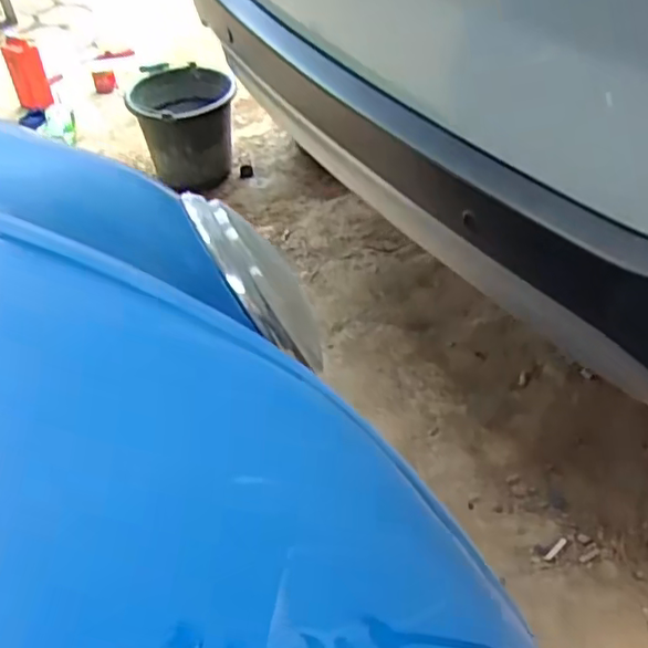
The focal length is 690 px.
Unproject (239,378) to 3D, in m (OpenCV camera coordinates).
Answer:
(-0.050, 0.032, 0.407)

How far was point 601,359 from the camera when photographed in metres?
0.680

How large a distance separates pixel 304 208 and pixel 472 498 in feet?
2.581

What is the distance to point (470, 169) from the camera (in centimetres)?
68.3

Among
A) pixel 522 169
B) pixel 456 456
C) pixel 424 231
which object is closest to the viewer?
pixel 522 169

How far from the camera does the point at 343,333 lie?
134.8cm

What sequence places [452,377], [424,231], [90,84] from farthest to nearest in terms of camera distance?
1. [90,84]
2. [452,377]
3. [424,231]

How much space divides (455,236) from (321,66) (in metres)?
0.283

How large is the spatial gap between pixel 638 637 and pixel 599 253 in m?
0.604

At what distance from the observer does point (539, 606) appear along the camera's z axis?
953 millimetres

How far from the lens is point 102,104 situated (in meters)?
1.870

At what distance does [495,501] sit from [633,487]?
0.700 ft

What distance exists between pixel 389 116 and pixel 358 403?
0.562m

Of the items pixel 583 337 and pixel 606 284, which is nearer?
pixel 606 284

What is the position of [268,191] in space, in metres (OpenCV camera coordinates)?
(-0.135, -0.319, 1.672)

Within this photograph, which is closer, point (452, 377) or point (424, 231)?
point (424, 231)

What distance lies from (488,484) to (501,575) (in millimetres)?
147

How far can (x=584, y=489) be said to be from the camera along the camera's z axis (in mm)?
1068

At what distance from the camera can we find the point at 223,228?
0.636 metres

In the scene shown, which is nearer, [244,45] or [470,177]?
[470,177]

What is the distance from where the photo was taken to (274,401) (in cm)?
41.1

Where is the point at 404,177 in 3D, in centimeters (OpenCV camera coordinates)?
(8.9, -16.3, 77.0)

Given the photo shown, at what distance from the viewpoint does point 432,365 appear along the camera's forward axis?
1.258m
